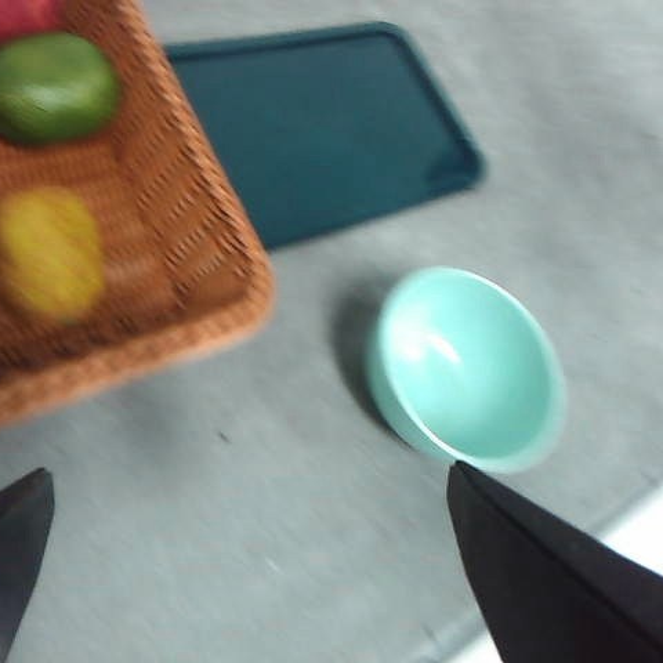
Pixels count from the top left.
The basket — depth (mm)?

Its depth is about 347 millimeters.

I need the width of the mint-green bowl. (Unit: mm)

Maybe 127 millimeters.

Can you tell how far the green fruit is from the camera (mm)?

Its depth is about 330 millimeters.

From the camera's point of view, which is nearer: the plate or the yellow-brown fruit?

The closer one is the yellow-brown fruit.

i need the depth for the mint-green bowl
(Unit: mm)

435 millimeters, roughly.

